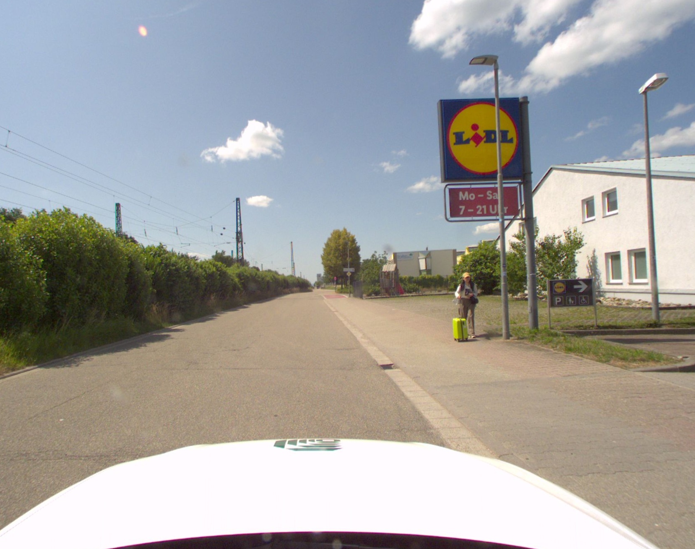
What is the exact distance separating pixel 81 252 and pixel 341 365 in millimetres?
8124

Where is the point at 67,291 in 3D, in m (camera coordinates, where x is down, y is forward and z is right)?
(0.43, 9.72, -7.29)

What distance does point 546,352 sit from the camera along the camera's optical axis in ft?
25.8

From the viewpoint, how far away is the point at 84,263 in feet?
34.7

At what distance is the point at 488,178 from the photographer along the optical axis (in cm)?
1037

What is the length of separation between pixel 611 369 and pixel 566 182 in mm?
19303

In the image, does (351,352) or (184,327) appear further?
(184,327)

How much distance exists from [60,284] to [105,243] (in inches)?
104

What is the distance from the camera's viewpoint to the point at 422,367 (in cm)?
737

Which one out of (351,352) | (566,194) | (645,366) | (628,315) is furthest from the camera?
(566,194)

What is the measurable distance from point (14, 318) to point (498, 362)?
391 inches

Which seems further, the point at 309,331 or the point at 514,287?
the point at 514,287

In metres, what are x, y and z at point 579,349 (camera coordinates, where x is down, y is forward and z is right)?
(1.36, 7.93, 4.14)

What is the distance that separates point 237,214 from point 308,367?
46.8 metres

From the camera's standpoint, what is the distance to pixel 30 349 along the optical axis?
300 inches

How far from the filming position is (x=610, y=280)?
19798mm

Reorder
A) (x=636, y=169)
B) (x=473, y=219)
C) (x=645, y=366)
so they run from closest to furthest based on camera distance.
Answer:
(x=645, y=366) → (x=473, y=219) → (x=636, y=169)

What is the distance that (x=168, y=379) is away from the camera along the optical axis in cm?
633

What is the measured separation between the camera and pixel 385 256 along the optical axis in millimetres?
69231

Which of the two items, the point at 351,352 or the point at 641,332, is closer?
the point at 351,352

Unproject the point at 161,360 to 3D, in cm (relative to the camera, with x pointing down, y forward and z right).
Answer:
(177, 803, -392)

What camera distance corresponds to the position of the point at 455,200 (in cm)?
1025

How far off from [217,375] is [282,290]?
72.6m
